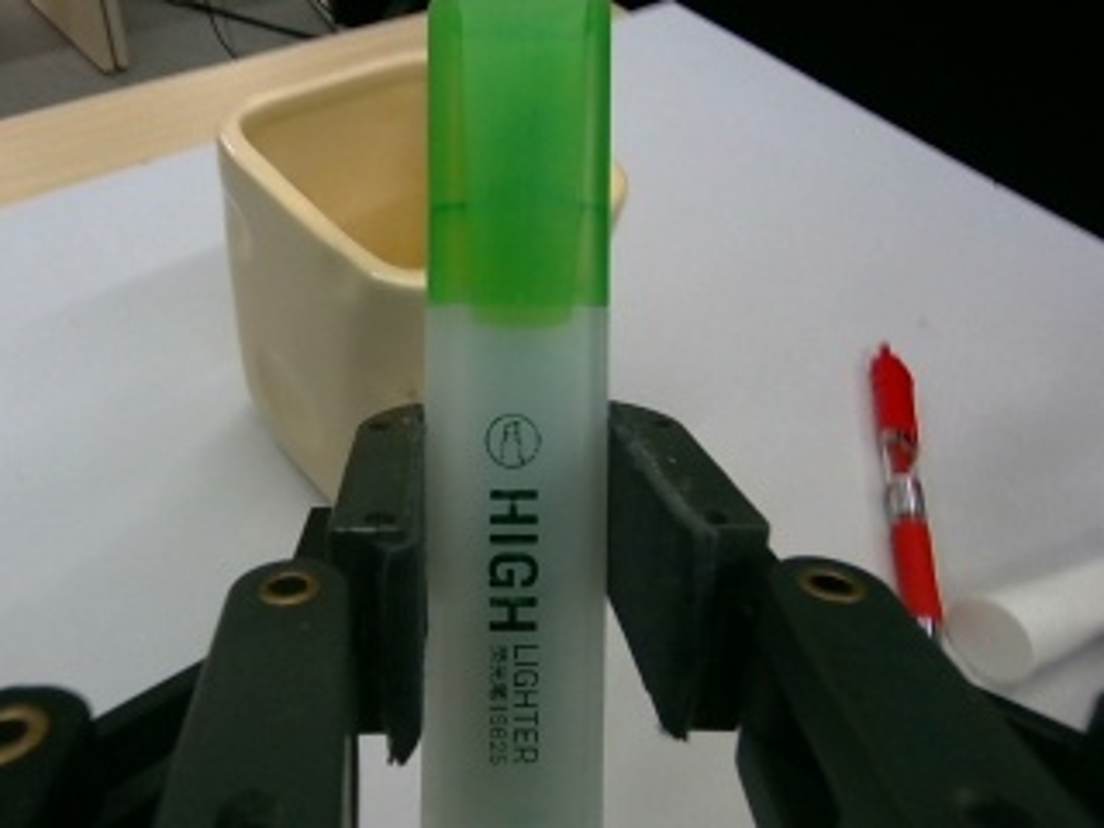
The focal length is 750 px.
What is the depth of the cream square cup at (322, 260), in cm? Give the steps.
True span ≈ 12.1 cm
Edges: (322, 77), (322, 491)
Span in the image = 491 - 77 = 414 px
Distance from the camera = focal length × true span / span in the image = 750 × 12.1 / 414 = 21.9 cm
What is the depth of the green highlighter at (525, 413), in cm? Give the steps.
True span ≈ 2.1 cm
Edges: (425, 412), (604, 414)
Span in the image = √((604 - 425)² + (414 - 412)²) = 179 px
Distance from the camera = focal length × true span / span in the image = 750 × 2.1 / 179 = 8.8 cm
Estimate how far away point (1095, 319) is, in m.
0.366
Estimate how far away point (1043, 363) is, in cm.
34.3
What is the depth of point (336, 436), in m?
0.210
